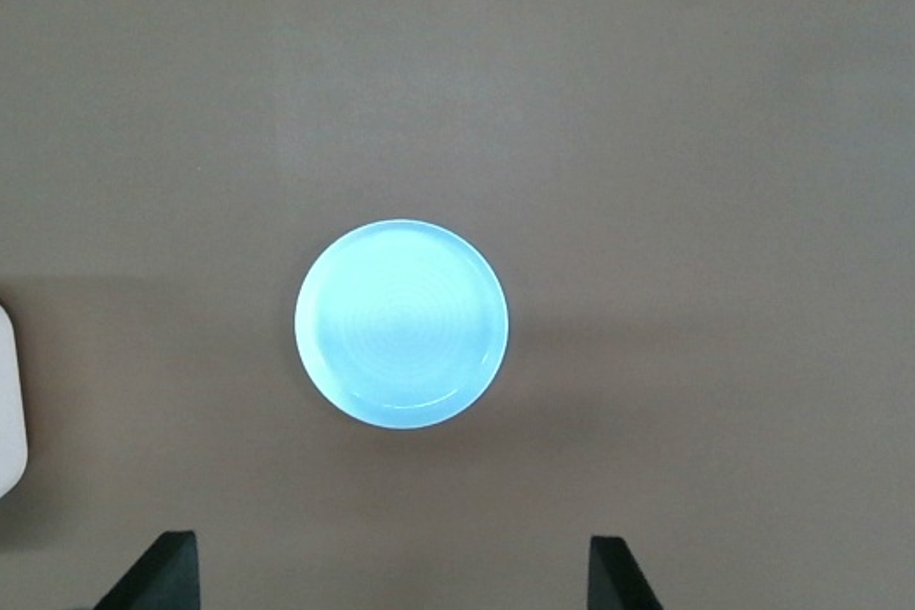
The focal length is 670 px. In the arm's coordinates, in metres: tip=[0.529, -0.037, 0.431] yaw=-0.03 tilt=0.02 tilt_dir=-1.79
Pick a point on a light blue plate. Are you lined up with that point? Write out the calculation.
Light blue plate: pixel (402, 314)
Going straight down, the gripper lands at: (429, 312)
Gap right in the picture ≈ -0.023 m
Gap up in the picture ≈ -0.002 m
Picture right, in the arm's axes = (cos(yaw), sin(yaw)) = (cos(-0.03), sin(-0.03)) = (1.000, -0.030)
Picture up, in the arm's axes = (-sin(yaw), cos(yaw)) = (0.030, 1.000)
Move = gap right × picture right + gap up × picture up = -0.023 × (1.000, -0.030) + (-0.002) × (0.030, 1.000) = (-0.023, -0.001) m
New position = tip + move = (0.529, -0.037) + (-0.023, -0.001) = (0.506, -0.038) m
Distance to move = √((-0.023)² + (-0.001)²) = 0.023 m
Lined up (within 0.02 m)? 0.023 ≥ 0.02, so no
